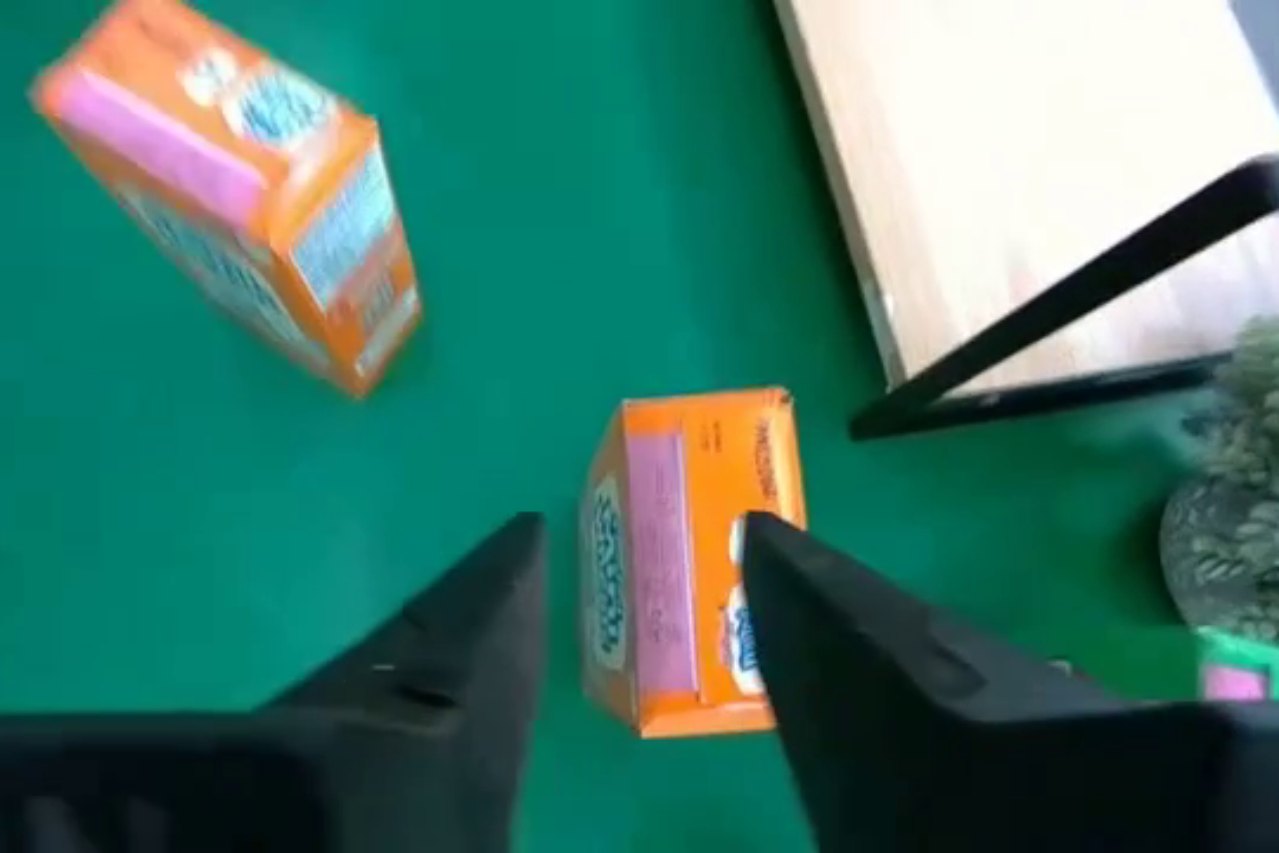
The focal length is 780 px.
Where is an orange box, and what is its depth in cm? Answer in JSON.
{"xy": [226, 150], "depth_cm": 17.7}
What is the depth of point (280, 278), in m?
0.195
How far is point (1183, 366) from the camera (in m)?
0.281
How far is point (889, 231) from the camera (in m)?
0.284
